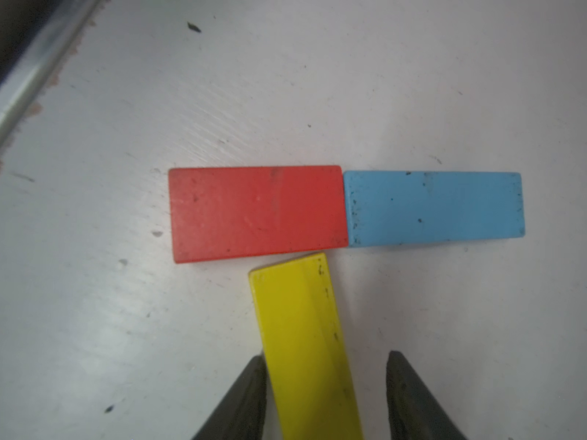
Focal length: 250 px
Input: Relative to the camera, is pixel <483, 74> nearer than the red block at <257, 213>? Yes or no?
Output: No.
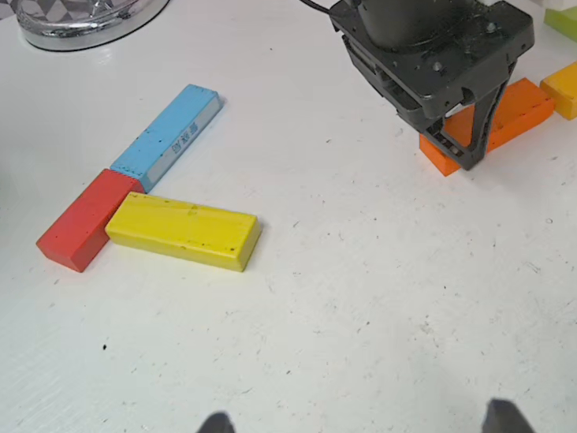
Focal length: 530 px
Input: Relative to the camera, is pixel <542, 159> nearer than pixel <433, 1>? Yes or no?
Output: No.
